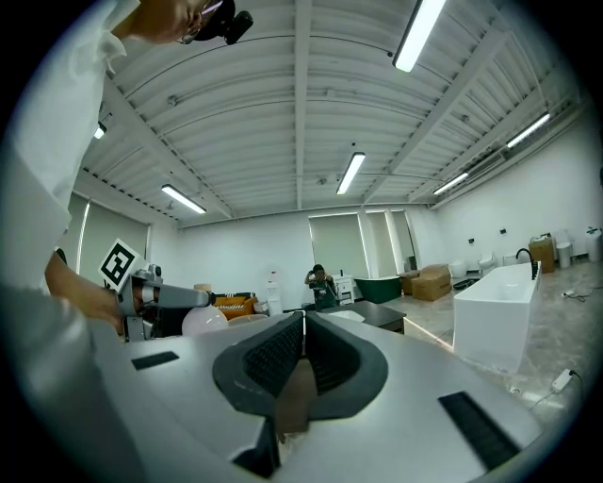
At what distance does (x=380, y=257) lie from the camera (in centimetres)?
403.7

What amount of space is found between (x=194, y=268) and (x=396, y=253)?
20.245 feet

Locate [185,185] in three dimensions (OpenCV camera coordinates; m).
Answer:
(-2.358, -1.146, 2.255)

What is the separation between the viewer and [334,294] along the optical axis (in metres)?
2.643

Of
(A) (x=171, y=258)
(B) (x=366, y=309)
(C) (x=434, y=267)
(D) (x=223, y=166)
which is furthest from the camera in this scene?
(A) (x=171, y=258)

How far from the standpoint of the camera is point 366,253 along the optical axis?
159.25 inches

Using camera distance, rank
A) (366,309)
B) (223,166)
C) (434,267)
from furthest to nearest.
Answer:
(434,267), (223,166), (366,309)

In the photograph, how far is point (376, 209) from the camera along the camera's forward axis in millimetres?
4258

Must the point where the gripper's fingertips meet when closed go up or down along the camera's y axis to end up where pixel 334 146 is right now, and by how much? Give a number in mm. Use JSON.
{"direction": "up", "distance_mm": 1616}

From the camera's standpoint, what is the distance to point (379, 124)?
1.579 m

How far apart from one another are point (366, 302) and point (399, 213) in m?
4.610

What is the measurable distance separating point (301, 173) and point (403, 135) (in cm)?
189.0

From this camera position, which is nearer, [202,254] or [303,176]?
[303,176]

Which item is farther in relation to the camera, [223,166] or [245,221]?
[245,221]

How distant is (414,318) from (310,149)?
330.9cm

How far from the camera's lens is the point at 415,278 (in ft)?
9.158

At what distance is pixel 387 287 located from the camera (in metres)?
3.136

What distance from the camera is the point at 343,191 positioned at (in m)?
2.916

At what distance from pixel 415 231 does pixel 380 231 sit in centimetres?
135.7

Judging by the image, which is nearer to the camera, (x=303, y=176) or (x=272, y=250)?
(x=303, y=176)

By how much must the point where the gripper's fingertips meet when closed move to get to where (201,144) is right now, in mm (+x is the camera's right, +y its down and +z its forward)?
(-1458, -1459, 1440)

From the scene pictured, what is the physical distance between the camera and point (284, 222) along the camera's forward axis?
401.9 cm

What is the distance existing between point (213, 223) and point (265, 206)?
1.704 metres

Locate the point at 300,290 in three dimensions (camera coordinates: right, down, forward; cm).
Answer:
(-8.2, 126.4, 368.7)

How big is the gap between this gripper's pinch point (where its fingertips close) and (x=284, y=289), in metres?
3.782

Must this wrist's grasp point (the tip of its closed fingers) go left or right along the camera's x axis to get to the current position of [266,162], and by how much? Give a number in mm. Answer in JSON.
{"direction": "left", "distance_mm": 630}

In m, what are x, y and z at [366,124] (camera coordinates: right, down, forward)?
(0.909, -1.702, 1.615)
